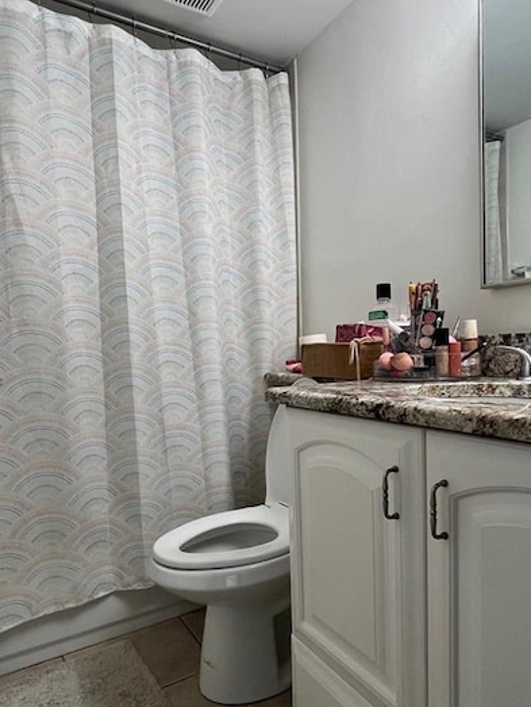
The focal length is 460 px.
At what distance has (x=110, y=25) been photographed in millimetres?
1605

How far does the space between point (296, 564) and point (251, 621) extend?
15.0 inches

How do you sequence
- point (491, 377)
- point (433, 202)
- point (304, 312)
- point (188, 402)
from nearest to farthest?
point (491, 377), point (433, 202), point (188, 402), point (304, 312)

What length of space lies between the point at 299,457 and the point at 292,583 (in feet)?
1.01

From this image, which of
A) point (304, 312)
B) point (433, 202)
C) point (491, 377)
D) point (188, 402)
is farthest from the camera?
point (304, 312)

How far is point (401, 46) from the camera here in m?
1.50

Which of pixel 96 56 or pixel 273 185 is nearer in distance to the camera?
pixel 96 56

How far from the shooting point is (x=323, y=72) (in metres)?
1.82

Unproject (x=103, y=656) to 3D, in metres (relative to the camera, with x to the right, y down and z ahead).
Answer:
(-0.54, 1.01, 1.45)

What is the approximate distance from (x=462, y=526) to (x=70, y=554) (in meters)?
1.30

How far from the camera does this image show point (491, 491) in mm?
609

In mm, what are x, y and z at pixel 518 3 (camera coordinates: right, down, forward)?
(614, -844, 1190)

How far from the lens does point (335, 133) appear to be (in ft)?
5.82

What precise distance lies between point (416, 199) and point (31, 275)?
1207mm

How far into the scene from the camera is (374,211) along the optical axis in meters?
1.60

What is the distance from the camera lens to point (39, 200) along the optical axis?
145 centimetres

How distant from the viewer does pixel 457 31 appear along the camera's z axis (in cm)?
133

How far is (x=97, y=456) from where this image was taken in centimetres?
151

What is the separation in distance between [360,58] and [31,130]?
1.11 m

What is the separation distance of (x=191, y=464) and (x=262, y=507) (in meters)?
0.33

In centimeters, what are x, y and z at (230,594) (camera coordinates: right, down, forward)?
(-9, 61, 112)

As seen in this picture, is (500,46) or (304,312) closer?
(500,46)

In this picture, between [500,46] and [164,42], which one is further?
[164,42]
